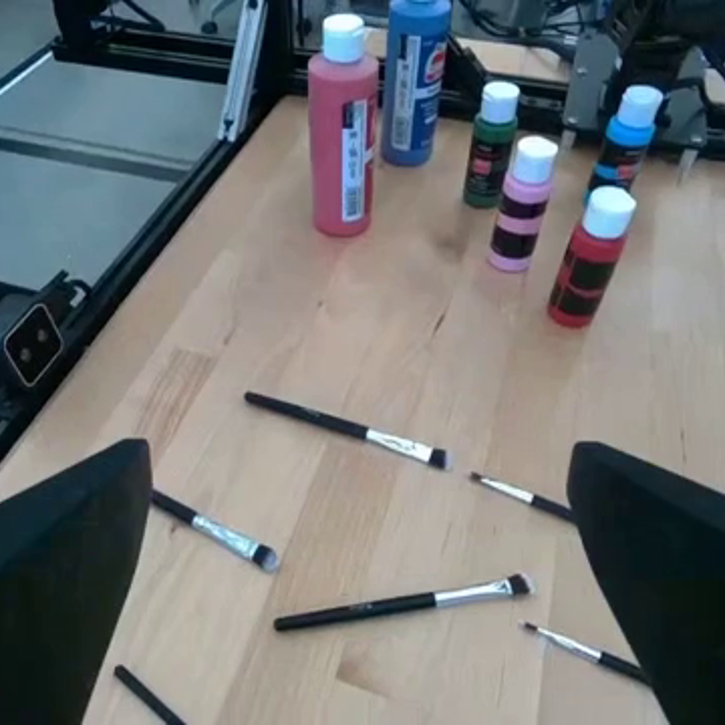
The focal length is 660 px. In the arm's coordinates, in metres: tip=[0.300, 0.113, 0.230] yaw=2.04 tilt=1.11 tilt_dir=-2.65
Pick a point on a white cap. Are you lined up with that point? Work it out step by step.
White cap: at (611, 204)
Spot straight below the gripper: below the image
Gap right in the image ≈ 0.172 m
Gap up in the image ≈ 0.281 m
Image right, in the arm's axes = (cos(yaw), sin(yaw)) = (cos(2.04), sin(2.04)) = (-0.452, 0.892)
Image up, in the arm's axes = (-sin(yaw), cos(yaw)) = (-0.892, -0.452)
Move = gap right × image right + gap up × image up = 0.172 × (-0.452, 0.892) + 0.281 × (-0.892, -0.452) = (-0.328, 0.026) m
New position = tip + move = (0.300, 0.113) + (-0.328, 0.026) = (-0.028, 0.139) m
Distance to move = √((-0.328)² + 0.026²) = 0.329 m
Lined up (within 0.02 m)? 0.329 ≥ 0.02, so no
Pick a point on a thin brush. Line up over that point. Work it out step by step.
Thin brush: at (413, 450)
Spot straight below the gripper: below the image
Gap right in the image ≈ 0.045 m
Gap up in the image ≈ 0.169 m
Image right, in the arm's axes = (cos(yaw), sin(yaw)) = (cos(2.04), sin(2.04)) = (-0.452, 0.892)
Image up, in the arm's axes = (-sin(yaw), cos(yaw)) = (-0.892, -0.452)
Move = gap right × image right + gap up × image up = 0.045 × (-0.452, 0.892) + 0.169 × (-0.892, -0.452) = (-0.171, -0.036) m
New position = tip + move = (0.300, 0.113) + (-0.171, -0.036) = (0.129, 0.077) m
Distance to move = √((-0.171)² + (-0.036)²) = 0.175 m
Already lined up (within 0.02 m)? 0.175 ≥ 0.02, so no
